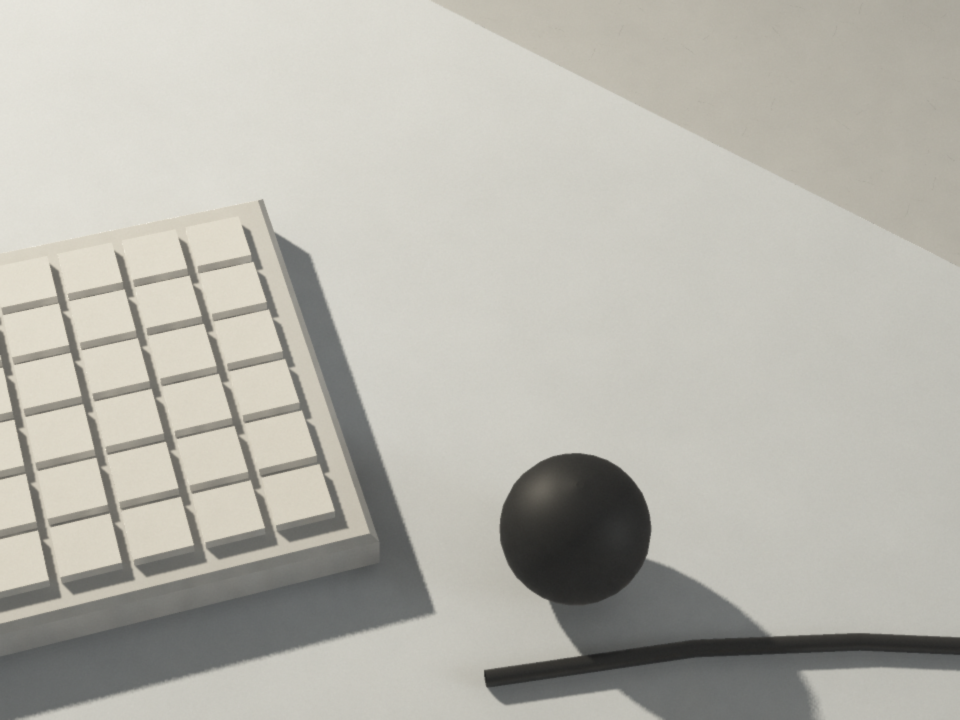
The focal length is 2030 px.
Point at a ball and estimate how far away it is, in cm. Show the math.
Pixel: (575, 529)
Endpoints: (541, 596), (609, 461)
Size in pixels = sqrt((609 - 541)^2 + (596 - 461)^2) = 151 px
Real size: about 3.9 cm
Depth = focal length * real size / size in pixels = 2030 * 3.9 / 151 = 52.4 cm
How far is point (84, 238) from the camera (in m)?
0.60
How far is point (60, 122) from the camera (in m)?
0.65
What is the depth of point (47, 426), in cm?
55.3
